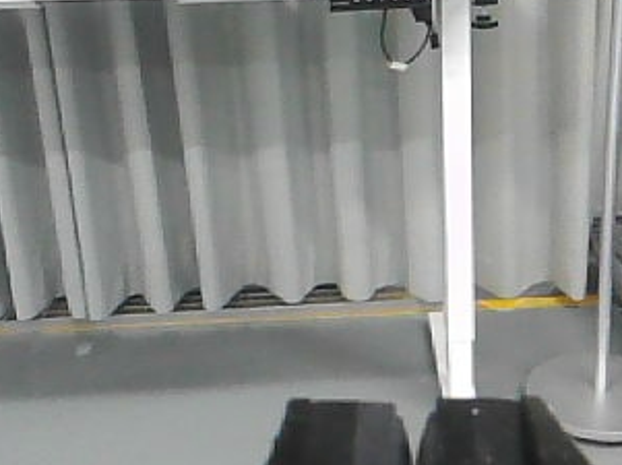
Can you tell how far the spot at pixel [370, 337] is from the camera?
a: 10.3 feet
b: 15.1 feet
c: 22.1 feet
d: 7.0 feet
d
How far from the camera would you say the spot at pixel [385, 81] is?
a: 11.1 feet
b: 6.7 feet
b
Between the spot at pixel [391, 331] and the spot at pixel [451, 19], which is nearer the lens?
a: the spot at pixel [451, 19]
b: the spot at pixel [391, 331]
a
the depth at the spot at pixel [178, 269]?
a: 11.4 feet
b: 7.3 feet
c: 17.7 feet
b
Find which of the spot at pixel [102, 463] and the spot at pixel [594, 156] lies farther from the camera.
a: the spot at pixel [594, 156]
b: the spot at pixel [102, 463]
a
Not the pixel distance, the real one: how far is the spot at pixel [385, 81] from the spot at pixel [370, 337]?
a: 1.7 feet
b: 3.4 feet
a
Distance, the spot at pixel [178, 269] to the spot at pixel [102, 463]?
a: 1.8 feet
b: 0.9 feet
a
